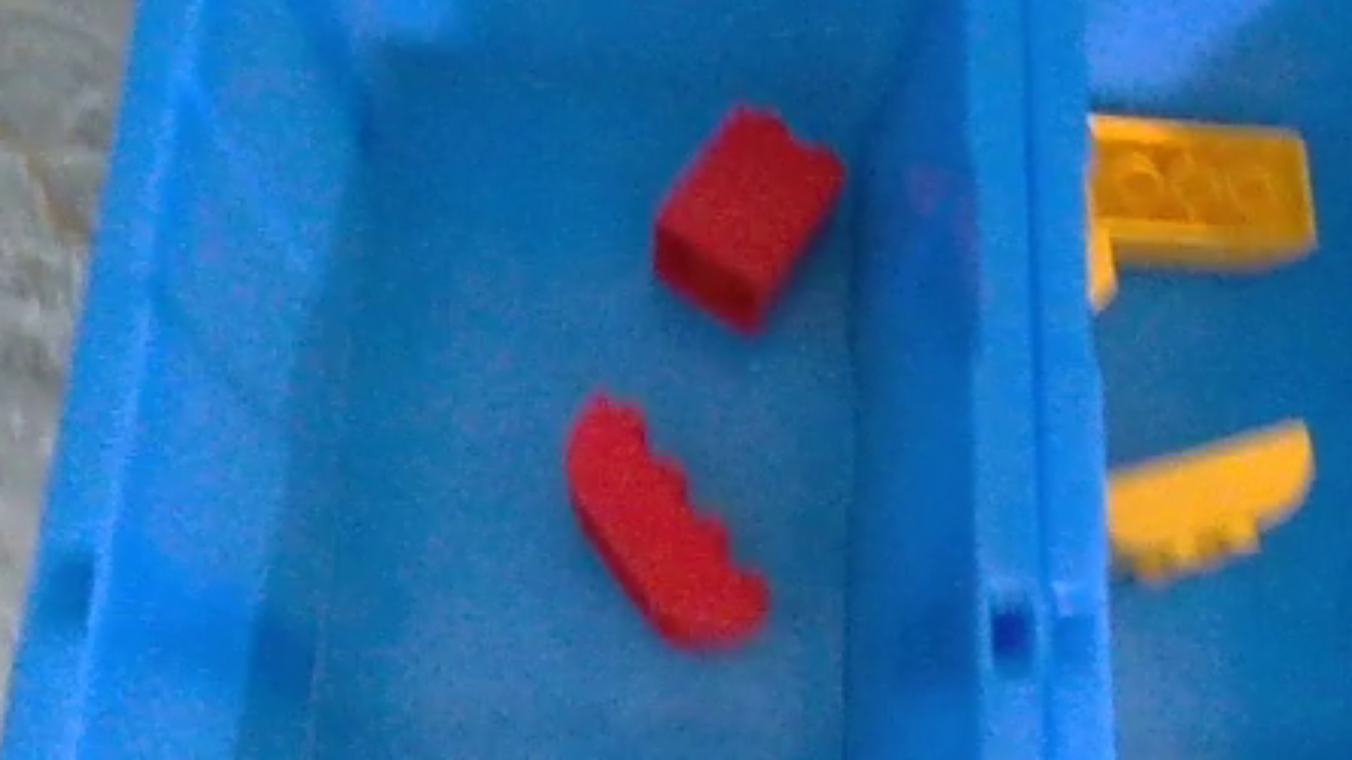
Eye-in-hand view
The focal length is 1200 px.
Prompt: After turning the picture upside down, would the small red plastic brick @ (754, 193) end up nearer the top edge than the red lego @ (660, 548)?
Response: no

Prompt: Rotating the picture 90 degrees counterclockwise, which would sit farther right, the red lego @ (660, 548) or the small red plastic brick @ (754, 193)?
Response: the red lego

